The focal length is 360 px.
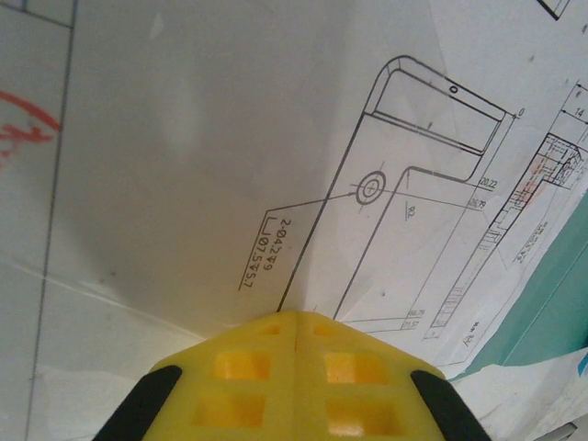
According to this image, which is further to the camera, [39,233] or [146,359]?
[146,359]

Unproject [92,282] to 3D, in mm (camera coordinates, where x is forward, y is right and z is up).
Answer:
(71, -40, -13)

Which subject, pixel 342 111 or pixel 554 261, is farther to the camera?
pixel 554 261

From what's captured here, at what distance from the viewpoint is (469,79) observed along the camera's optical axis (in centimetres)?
9.0

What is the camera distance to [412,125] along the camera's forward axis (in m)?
0.089

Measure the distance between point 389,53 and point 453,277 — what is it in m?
0.092

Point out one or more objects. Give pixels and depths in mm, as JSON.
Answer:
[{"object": "line drawing", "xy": [386, 184], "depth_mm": 95}]

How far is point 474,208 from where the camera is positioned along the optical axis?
0.391 feet

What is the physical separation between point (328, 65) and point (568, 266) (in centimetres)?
18.3

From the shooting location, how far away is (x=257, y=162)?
75mm

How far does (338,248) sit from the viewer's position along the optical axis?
0.323ft

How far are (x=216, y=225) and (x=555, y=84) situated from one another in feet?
0.356

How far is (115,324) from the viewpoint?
78 mm

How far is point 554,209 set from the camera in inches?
5.76

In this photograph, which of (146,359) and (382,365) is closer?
(382,365)

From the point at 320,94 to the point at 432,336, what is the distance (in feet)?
0.398

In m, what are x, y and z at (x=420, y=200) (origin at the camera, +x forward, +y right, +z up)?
(0.104, 0.037, 0.005)

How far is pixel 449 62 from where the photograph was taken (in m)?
0.084
